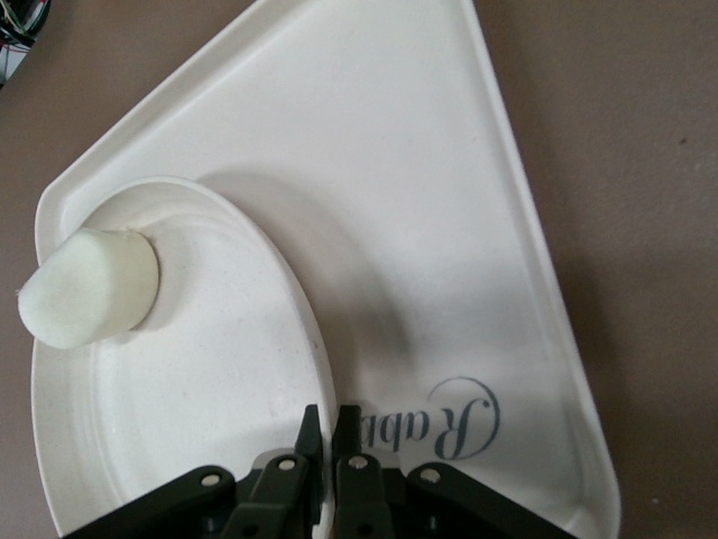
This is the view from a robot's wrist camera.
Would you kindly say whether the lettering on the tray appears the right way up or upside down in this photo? Upside down
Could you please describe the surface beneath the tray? A plain brown surface
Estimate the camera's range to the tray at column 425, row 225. approx. 15 cm
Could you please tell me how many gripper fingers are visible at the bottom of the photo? Two
